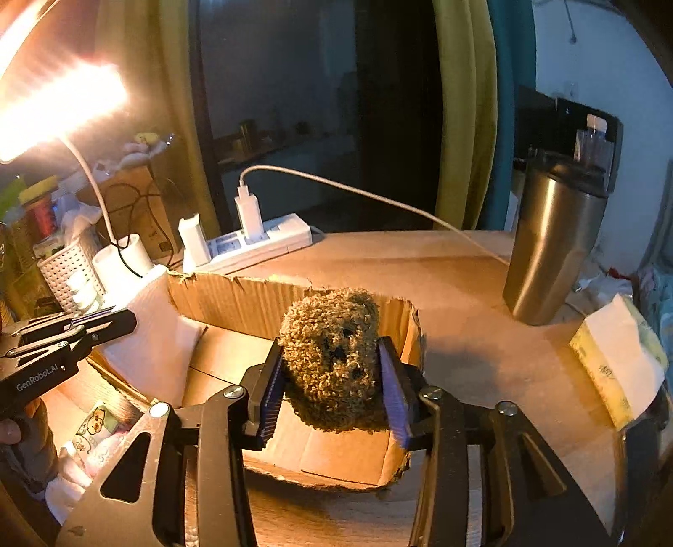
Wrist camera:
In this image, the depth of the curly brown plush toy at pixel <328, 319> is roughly one hundred nine millimetres.
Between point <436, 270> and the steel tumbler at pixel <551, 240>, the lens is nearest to the steel tumbler at pixel <551, 240>.
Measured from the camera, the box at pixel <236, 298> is two hundred sixteen millimetres away.
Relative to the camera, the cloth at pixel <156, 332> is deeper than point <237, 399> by one hundred thirteen millimetres.
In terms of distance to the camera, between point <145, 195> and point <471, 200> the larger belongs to point <471, 200>.
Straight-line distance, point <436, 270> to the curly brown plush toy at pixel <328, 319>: two hundred thirty-four millimetres.
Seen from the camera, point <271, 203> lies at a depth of six hundred seventy millimetres.
